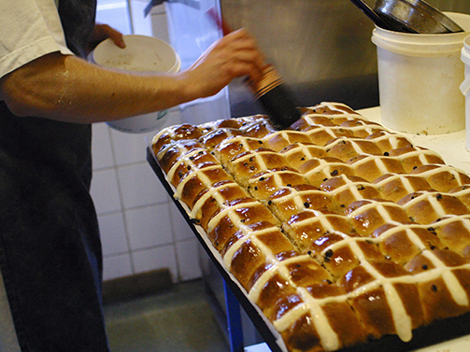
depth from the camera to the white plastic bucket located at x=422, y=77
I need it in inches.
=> 64.8 in from the camera.
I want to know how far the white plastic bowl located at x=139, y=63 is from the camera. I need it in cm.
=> Depth: 169.0 cm.
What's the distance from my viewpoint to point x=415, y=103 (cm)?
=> Point x=415, y=103 sits about 168.0 cm away.
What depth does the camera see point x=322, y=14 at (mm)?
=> About 1822 mm from the camera.
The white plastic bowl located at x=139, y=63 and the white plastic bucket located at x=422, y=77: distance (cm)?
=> Straight line: 59.5 cm.
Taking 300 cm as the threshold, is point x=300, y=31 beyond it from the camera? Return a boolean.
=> False
